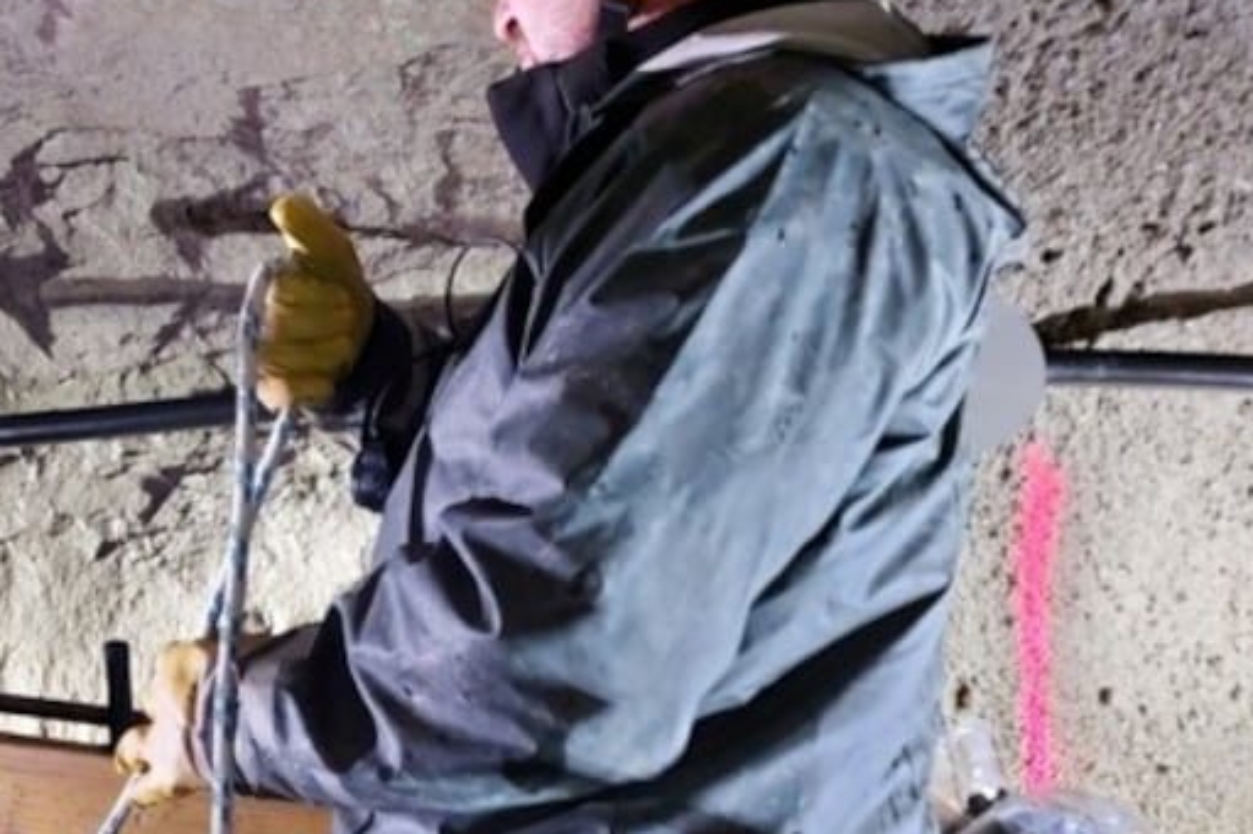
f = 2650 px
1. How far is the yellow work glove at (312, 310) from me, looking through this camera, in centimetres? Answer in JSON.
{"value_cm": 200.8}
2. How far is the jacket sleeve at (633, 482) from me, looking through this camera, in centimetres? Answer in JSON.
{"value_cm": 155.9}
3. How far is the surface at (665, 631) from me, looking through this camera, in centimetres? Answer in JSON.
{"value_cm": 156.7}
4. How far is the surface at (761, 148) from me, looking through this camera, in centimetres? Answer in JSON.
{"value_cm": 158.7}
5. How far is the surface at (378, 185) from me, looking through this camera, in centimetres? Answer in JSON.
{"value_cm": 256.5}
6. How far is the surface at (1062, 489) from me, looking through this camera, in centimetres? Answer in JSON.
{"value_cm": 253.3}
